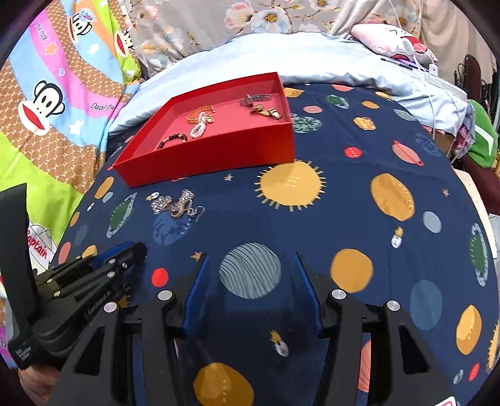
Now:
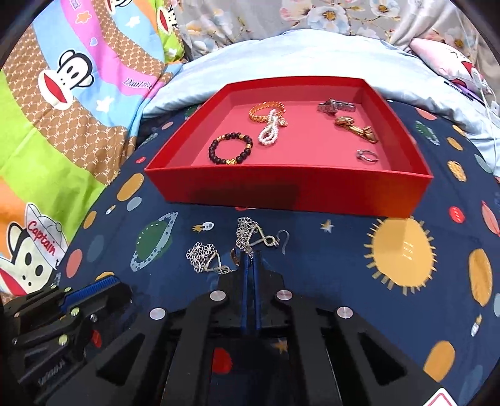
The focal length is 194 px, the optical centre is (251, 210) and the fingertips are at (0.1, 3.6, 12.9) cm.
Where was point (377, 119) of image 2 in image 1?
[281, 100]
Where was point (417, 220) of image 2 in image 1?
[305, 161]
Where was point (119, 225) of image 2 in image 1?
[97, 214]
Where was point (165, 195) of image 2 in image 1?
[128, 183]
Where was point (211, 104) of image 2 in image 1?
[159, 115]
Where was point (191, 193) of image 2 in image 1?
[145, 177]
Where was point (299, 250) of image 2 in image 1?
[208, 195]
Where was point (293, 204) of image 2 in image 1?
[207, 168]
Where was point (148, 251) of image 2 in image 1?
[118, 222]
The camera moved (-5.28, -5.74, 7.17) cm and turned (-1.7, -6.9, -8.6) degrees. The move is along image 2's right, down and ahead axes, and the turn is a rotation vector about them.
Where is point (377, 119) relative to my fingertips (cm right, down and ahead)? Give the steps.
In image 1: (281, 100)
Lens distortion: too large to triangulate
Depth by eye: about 19.2 cm
Right of the camera: about 16.3 cm
Down from the camera: about -11.8 cm
From the fingertips = (right, down, depth) - fingertips = (16.3, -11.8, 19.2) - (0.1, 3.6, 12.9) = (16.2, -15.4, 6.3) cm
Would the fingertips close on that exact spot? no
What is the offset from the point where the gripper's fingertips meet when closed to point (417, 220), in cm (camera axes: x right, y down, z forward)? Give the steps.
In image 1: (305, 161)
Lens distortion: too large to triangulate
Depth by eye: about 12.3 cm
Right of the camera: about 14.6 cm
Down from the camera: about 0.9 cm
From the fingertips = (right, down, depth) - fingertips = (14.6, 0.9, 12.3) - (0.1, 3.6, 12.9) = (14.5, -2.7, -0.6) cm
Would the fingertips close on that exact spot? no
